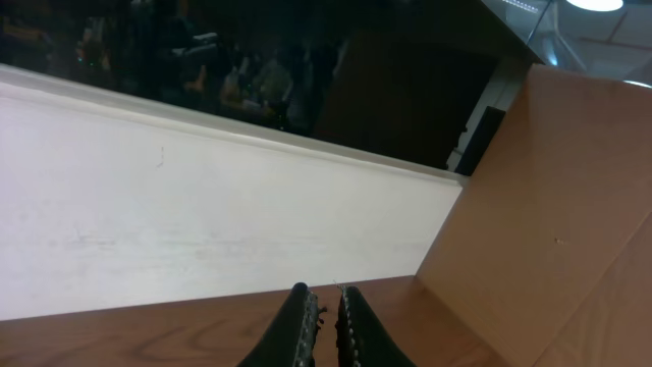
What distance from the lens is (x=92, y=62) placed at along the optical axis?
19.84 inches

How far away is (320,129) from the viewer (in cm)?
77.7

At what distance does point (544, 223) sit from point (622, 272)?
0.610ft

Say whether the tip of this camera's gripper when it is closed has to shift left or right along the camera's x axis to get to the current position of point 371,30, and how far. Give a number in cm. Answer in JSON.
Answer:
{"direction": "right", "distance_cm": 9.8}

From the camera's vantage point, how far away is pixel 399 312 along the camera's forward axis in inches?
36.48

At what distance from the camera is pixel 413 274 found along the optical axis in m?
1.150

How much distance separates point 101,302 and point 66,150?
0.926 ft

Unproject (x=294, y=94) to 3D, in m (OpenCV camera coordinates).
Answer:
(-0.071, -0.192, 0.709)

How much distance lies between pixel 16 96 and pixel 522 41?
1.193 meters

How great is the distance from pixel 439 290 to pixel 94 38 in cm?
109.1

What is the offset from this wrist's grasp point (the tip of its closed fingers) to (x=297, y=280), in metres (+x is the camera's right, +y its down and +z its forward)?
(-0.075, 0.210, 0.739)

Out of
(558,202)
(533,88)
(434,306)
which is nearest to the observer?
(558,202)

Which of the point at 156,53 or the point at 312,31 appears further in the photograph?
the point at 312,31

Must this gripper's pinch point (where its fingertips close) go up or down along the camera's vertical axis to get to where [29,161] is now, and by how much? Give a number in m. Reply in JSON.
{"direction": "up", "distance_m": 0.063}

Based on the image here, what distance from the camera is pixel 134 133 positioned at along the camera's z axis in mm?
489

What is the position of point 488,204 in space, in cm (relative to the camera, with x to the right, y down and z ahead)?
(48.2, 6.1, 99.0)

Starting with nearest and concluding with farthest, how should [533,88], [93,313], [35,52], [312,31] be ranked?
[35,52] → [93,313] → [312,31] → [533,88]

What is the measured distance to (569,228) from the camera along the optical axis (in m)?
0.830

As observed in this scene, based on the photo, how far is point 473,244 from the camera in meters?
1.015

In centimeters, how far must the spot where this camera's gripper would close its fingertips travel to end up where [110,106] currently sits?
49.9

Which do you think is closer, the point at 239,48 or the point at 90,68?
the point at 90,68

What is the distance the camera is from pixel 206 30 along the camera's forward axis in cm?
57.0

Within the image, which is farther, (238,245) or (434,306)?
(434,306)

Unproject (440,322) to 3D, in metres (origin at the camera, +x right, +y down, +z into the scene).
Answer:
(0.327, 0.403, 0.956)

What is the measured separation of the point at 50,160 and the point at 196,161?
0.192m

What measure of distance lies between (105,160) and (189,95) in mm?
188

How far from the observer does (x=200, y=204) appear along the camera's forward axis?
596 millimetres
